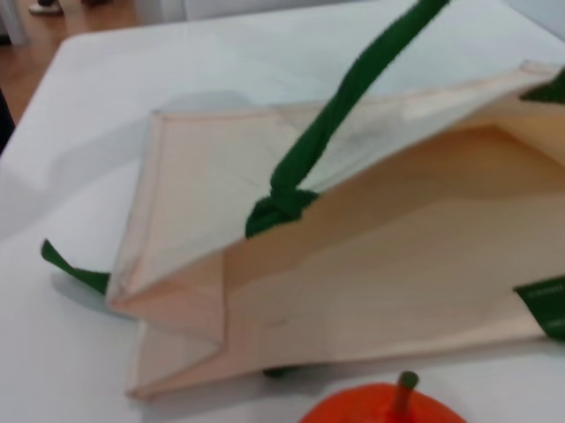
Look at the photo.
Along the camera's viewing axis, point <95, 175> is 43.5 centimeters out.
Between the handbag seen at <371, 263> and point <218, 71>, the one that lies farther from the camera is point <218, 71>.
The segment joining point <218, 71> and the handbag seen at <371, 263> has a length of 34.1 centimeters.
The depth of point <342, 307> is 30.0 centimeters.
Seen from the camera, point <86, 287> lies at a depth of 33.3 centimeters.
